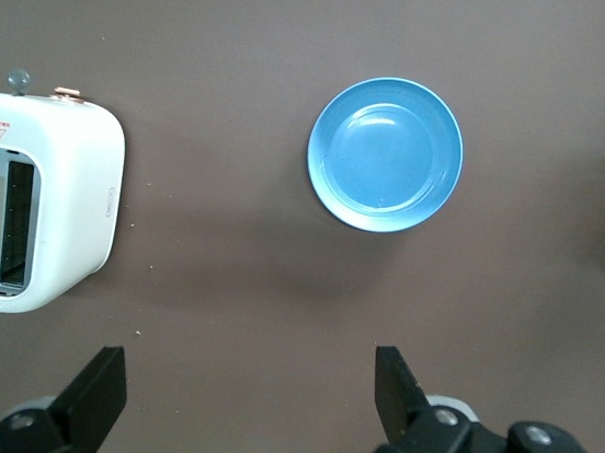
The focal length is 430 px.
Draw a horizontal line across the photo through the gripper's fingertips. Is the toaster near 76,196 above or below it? above
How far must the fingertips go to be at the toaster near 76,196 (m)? 0.348 metres
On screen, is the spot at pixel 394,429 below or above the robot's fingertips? below
